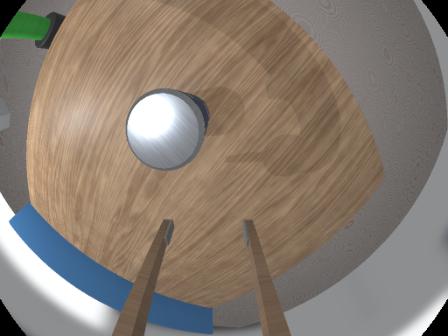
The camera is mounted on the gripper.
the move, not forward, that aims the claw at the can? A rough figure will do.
The gripper is lined up with the can once it moves 3 cm left and 7 cm up.
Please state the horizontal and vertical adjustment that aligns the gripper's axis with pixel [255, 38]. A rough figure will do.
Pointing the fingers straight at pixel [255, 38] calls for a shift of 6 cm right and 20 cm up.
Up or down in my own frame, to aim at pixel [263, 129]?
Per the wrist feed, pointing the jaws at pixel [263, 129] needs a move up.
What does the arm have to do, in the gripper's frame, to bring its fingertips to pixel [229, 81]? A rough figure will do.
The three-part move needed to put the fingertips on pixel [229, 81] is 3 cm right, 12 cm up and 14 cm forward.
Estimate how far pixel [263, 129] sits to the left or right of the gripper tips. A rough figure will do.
The left/right displacement of pixel [263, 129] relative to the tool tip is 8 cm right.
